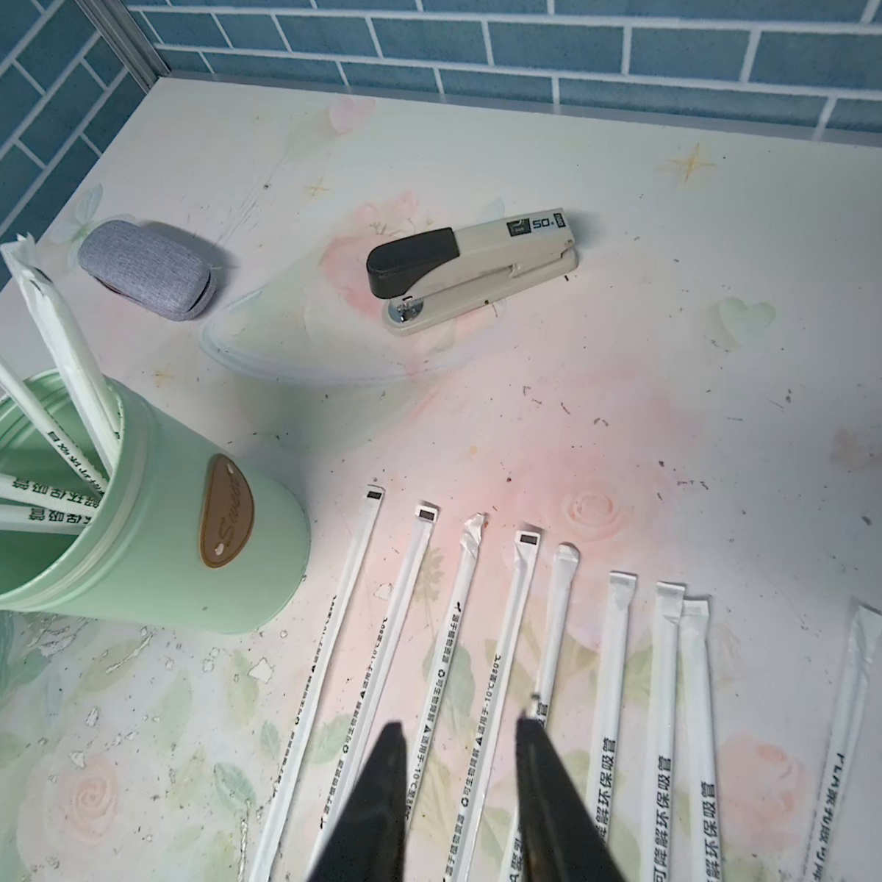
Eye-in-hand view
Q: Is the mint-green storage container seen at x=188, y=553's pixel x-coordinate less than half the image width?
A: yes
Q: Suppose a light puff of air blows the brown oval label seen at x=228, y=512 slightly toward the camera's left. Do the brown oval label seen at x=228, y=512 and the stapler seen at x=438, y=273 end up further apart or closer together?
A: further apart
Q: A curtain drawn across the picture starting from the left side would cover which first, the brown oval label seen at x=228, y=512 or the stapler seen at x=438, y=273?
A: the brown oval label
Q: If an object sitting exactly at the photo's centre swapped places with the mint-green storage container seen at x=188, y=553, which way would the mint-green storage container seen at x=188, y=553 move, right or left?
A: right
